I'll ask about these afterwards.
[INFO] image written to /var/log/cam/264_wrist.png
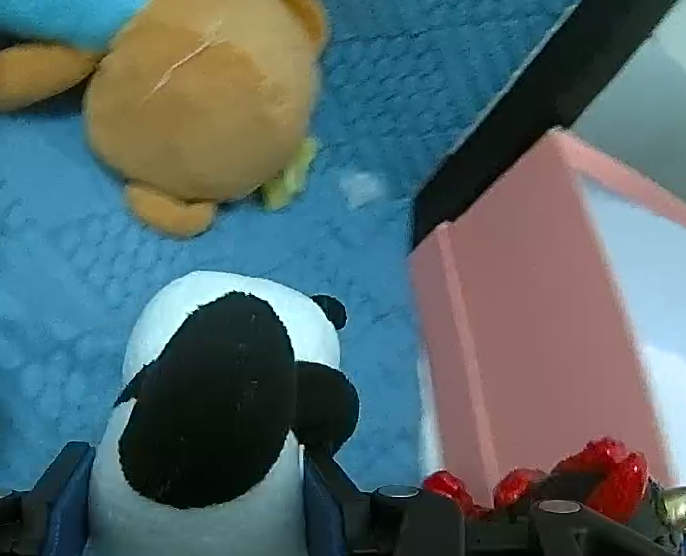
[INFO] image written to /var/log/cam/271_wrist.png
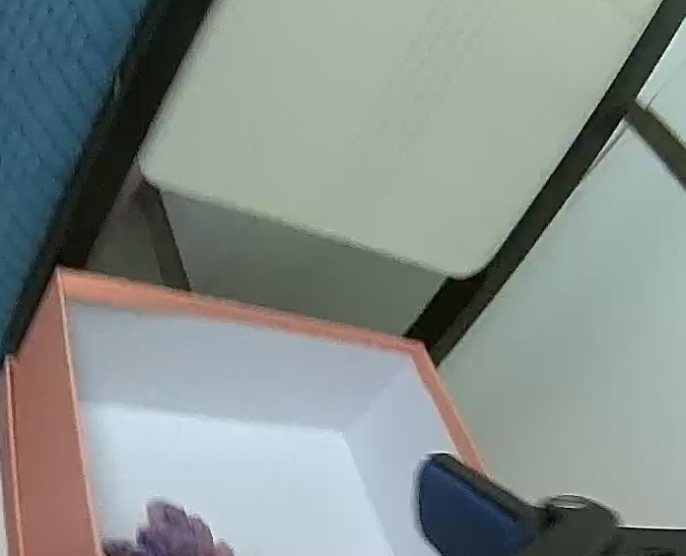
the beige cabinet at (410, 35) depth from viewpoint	44.1 cm
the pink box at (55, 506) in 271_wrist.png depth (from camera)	34.6 cm
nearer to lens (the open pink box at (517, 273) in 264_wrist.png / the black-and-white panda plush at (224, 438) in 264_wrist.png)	the black-and-white panda plush
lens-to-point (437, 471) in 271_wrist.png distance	13.2 cm
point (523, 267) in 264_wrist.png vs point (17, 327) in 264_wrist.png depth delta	9.3 cm
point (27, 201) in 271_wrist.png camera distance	43.4 cm
